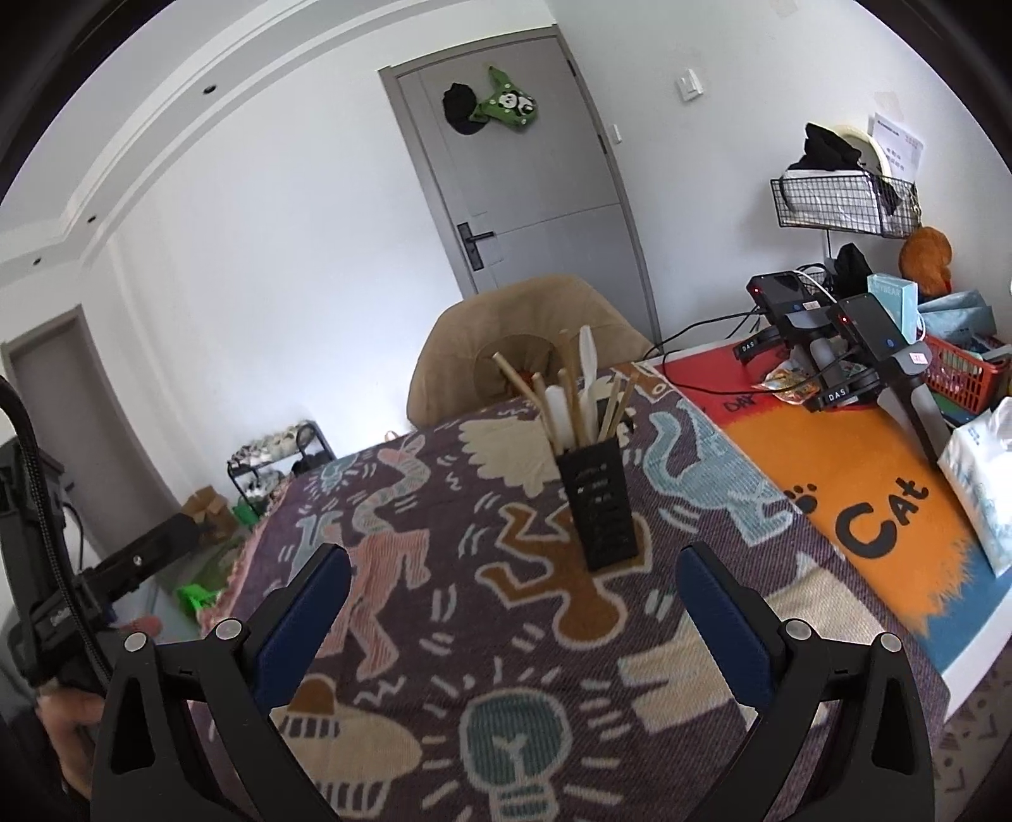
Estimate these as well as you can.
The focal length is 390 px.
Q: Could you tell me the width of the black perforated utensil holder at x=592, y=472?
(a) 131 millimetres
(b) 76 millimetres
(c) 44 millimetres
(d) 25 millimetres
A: c
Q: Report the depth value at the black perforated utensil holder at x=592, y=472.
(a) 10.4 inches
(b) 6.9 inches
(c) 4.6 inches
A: a
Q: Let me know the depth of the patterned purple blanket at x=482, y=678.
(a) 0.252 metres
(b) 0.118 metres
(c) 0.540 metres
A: a
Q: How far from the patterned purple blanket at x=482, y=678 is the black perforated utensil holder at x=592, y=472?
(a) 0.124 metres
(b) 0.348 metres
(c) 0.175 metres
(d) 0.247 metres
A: c
